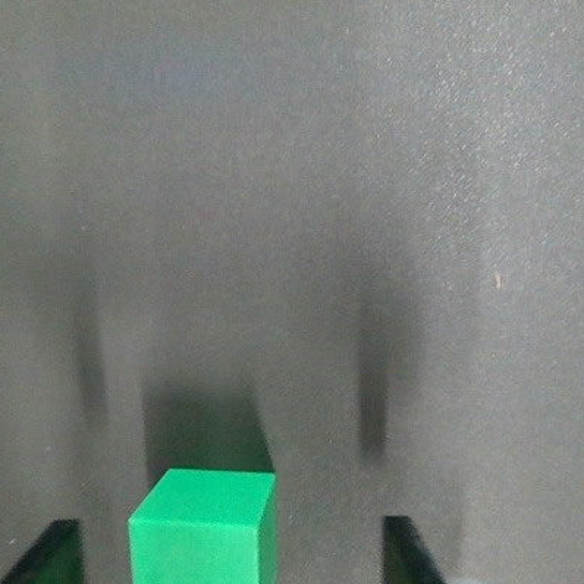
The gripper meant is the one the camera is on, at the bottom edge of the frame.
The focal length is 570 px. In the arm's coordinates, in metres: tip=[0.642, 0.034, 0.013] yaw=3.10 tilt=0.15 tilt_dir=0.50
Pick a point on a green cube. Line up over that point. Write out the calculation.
Green cube: pixel (201, 533)
Spot straight below the gripper: (234, 560)
Gap right in the picture ≈ -0.005 m
Gap up in the picture ≈ 0.017 m
Picture right, in the arm's axes = (cos(yaw), sin(yaw)) = (cos(3.10), sin(3.10)) = (-0.999, 0.042)
Picture up, in the arm's axes = (-sin(yaw), cos(yaw)) = (-0.042, -0.999)
Move = gap right · picture right + gap up · picture up = -0.005 · (-0.999, 0.042) + 0.017 · (-0.042, -0.999) = (0.004, -0.017) m
Target = tip + move = (0.642, 0.034) + (0.004, -0.017) = (0.646, 0.017) m
Distance to move = √(0.004² + (-0.017)²) = 0.017 m
Lined up already (within 0.02 m)? 0.017 < 0.02, so yes
